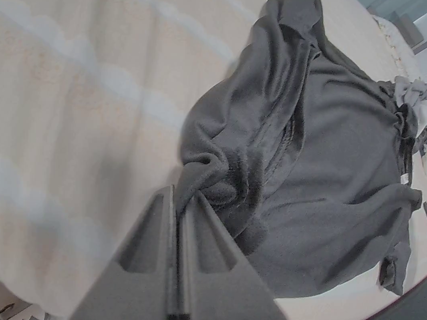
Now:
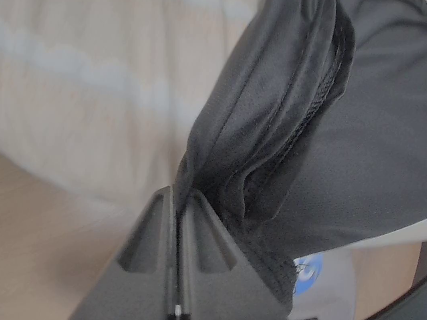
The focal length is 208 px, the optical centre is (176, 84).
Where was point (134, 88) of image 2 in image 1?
[17, 187]
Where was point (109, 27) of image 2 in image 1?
[8, 108]
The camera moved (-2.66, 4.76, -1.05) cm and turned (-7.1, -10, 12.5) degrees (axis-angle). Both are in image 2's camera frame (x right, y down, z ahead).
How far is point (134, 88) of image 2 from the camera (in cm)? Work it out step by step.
In image 1: (17, 187)
Lens distortion: too large to triangulate
Estimated depth: about 10.1 cm
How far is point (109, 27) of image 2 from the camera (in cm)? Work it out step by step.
In image 1: (8, 108)
Lens distortion: too large to triangulate
Estimated depth: about 10.9 cm
